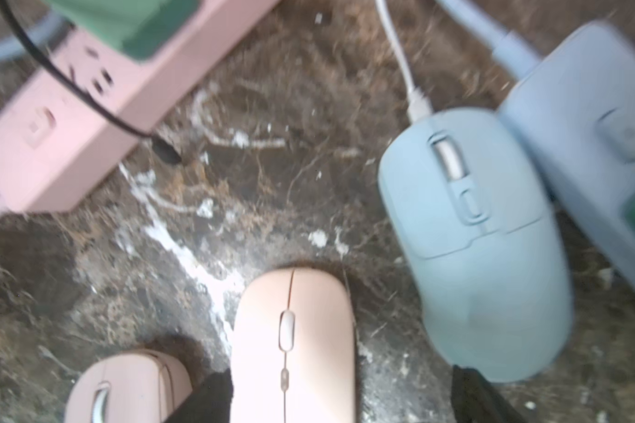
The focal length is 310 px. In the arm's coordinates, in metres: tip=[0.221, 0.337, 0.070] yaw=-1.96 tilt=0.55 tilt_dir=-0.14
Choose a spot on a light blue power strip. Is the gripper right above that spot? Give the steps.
Light blue power strip: at (610, 129)
Where the gripper would land: (358, 340)
Offset right in the picture ≈ 0.093 m
Offset up in the picture ≈ 0.080 m
Picture right, in the arm's axes = (cos(yaw), sin(yaw)) = (cos(-1.96), sin(-1.96)) = (-0.379, -0.925)
Picture up, in the arm's axes = (-sin(yaw), cos(yaw)) = (0.925, -0.379)
Move = offset right · picture right + offset up · picture up = 0.093 · (-0.379, -0.925) + 0.080 · (0.925, -0.379) = (0.039, -0.116) m
New position = tip + move = (0.221, 0.337) + (0.039, -0.116) = (0.260, 0.221) m
Length of the move = √(0.039² + (-0.116)²) = 0.122 m
Lined up (within 0.02 m)? 0.122 ≥ 0.02, so no
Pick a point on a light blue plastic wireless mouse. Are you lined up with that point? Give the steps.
Light blue plastic wireless mouse: at (476, 248)
Where the gripper would land: (358, 340)
Offset right in the picture ≈ 0.045 m
Offset up in the picture ≈ 0.039 m
Picture right, in the arm's axes = (cos(yaw), sin(yaw)) = (cos(-1.96), sin(-1.96)) = (-0.379, -0.925)
Picture up, in the arm's axes = (-sin(yaw), cos(yaw)) = (0.925, -0.379)
Move = offset right · picture right + offset up · picture up = 0.045 · (-0.379, -0.925) + 0.039 · (0.925, -0.379) = (0.019, -0.056) m
New position = tip + move = (0.221, 0.337) + (0.019, -0.056) = (0.240, 0.281) m
Length of the move = √(0.019² + (-0.056)²) = 0.059 m
Lined up (within 0.02 m)? 0.059 ≥ 0.02, so no
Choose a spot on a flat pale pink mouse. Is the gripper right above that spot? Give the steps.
Flat pale pink mouse: at (294, 356)
Where the gripper would land: (358, 340)
Offset right in the picture ≈ -0.027 m
Offset up in the picture ≈ -0.006 m
Picture right, in the arm's axes = (cos(yaw), sin(yaw)) = (cos(-1.96), sin(-1.96)) = (-0.379, -0.925)
Picture up, in the arm's axes = (-sin(yaw), cos(yaw)) = (0.925, -0.379)
Move = offset right · picture right + offset up · picture up = -0.027 · (-0.379, -0.925) + (-0.006) · (0.925, -0.379) = (0.005, 0.027) m
New position = tip + move = (0.221, 0.337) + (0.005, 0.027) = (0.226, 0.364) m
Length of the move = √(0.005² + 0.027²) = 0.027 m
Lined up (within 0.02 m)? 0.027 ≥ 0.02, so no
